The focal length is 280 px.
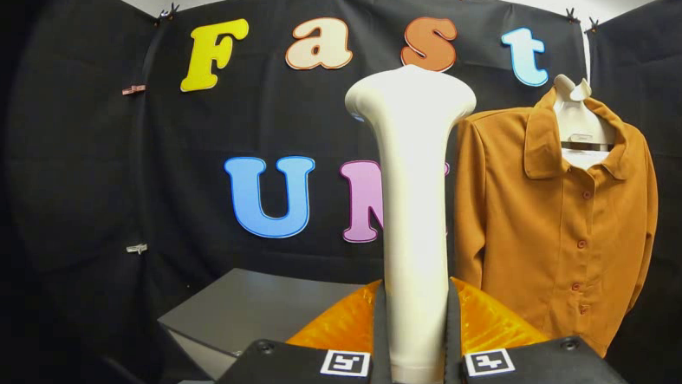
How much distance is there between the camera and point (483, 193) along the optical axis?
14.51 inches

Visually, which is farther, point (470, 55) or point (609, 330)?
point (470, 55)

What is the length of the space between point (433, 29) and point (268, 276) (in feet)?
3.322

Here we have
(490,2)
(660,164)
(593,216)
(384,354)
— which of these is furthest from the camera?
(490,2)

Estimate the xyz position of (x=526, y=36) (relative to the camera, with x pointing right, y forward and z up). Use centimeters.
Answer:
(68.6, 76.8, 69.7)

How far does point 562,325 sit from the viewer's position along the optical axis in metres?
0.344

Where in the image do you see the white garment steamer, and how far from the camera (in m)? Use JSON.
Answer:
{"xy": [413, 218], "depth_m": 0.125}

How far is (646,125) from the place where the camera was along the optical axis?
1.647 feet

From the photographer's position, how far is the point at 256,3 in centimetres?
82.5

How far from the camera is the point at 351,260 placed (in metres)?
0.958

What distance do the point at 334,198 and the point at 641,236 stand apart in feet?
2.785

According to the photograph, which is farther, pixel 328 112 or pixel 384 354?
pixel 328 112

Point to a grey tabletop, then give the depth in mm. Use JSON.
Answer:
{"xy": [249, 309], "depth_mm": 479}

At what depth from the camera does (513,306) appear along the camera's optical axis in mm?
356

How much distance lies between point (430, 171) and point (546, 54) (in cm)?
116.6

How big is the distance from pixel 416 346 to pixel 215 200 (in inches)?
38.12

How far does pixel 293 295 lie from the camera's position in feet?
1.800

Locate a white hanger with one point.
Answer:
[579,128]

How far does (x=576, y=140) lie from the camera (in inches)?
12.84

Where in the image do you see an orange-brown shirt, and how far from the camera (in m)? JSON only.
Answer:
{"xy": [557, 228], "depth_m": 0.345}

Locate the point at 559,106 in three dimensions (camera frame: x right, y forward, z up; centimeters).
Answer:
(34.8, 34.0, 15.7)
